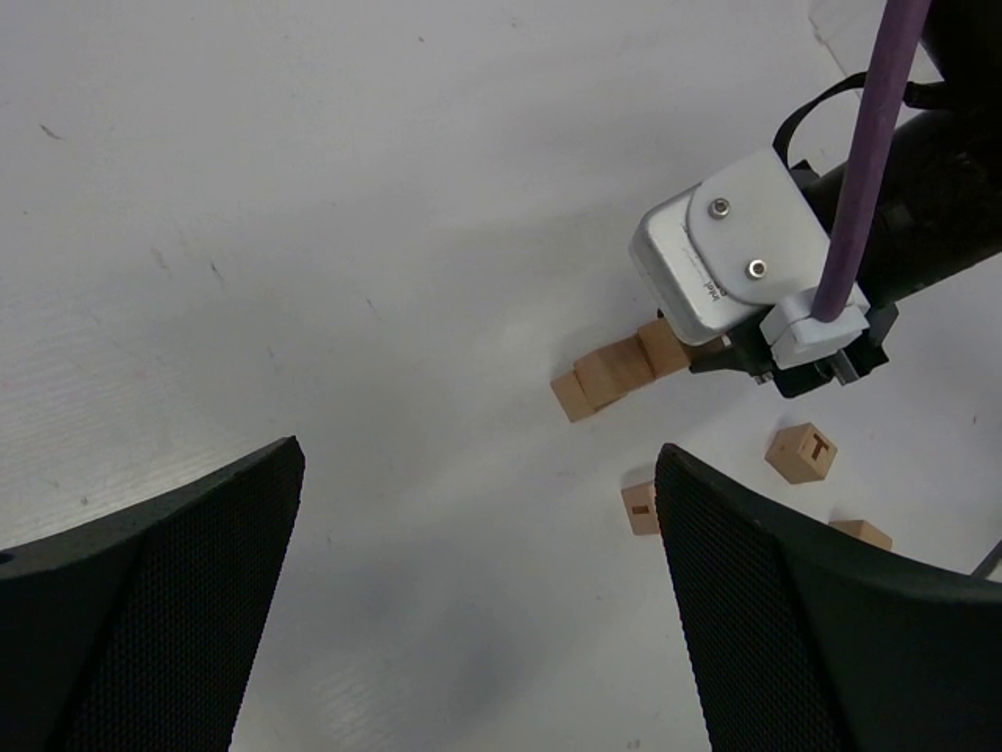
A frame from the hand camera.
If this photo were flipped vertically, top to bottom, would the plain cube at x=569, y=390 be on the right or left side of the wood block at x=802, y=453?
left
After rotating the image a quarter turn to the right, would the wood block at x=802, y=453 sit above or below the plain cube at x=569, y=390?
below
